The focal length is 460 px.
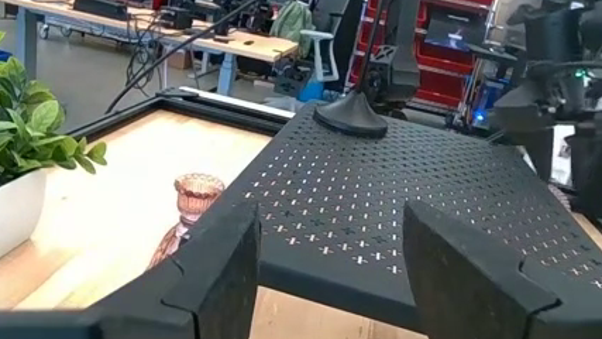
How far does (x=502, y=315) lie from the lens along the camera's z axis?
67 mm

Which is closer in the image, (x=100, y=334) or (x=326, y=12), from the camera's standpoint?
(x=100, y=334)

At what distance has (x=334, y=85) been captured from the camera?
11.641 ft

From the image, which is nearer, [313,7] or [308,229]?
[308,229]

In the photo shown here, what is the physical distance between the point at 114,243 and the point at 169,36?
1.83m

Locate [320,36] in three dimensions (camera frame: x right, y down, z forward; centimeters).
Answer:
(14.8, -100.6, 339.8)

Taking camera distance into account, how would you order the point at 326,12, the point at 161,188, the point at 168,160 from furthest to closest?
the point at 326,12
the point at 168,160
the point at 161,188

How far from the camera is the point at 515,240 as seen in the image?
263 millimetres

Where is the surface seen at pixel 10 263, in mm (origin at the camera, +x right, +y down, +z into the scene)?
(-227, 73, 354)

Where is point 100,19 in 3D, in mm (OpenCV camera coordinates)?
(-929, -697, 2058)

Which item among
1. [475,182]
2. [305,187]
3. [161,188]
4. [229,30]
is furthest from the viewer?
[229,30]

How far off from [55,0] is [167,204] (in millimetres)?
2168

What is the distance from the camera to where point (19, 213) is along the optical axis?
13.79 inches

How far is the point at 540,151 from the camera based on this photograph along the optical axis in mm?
533

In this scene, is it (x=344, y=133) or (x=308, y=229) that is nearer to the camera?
(x=308, y=229)

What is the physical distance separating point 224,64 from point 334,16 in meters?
1.48

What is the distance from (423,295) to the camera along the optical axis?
94 mm

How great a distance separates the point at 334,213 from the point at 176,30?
2071mm

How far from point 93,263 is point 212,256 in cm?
34.6

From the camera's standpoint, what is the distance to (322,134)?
378mm

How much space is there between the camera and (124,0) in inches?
90.45

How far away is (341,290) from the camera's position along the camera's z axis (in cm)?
18.7

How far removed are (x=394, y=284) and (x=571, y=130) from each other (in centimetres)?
43.2
